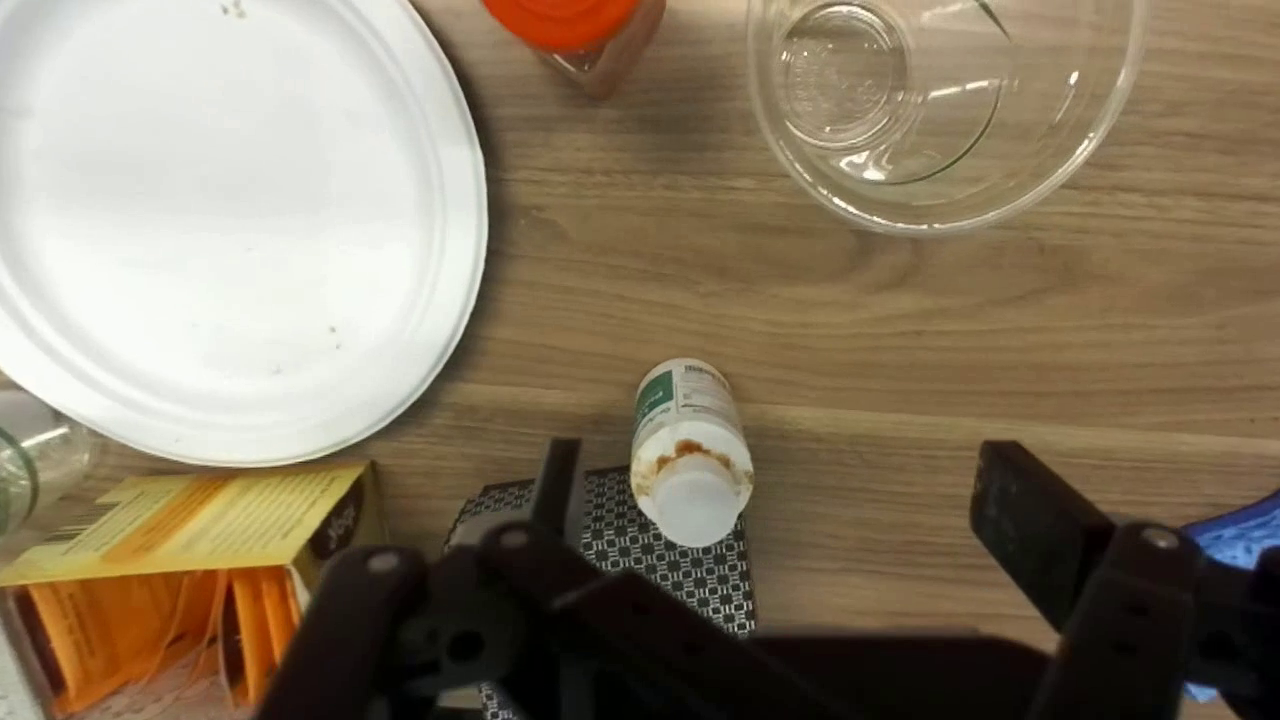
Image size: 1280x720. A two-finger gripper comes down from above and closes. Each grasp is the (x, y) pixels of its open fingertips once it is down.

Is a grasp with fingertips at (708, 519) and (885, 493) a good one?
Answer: No

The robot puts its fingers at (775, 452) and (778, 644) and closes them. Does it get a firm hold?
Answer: No

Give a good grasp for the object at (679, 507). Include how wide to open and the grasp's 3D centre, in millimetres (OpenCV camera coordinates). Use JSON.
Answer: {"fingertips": [[600, 466], [779, 444]], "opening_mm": 62, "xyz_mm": [16, 32, 255]}

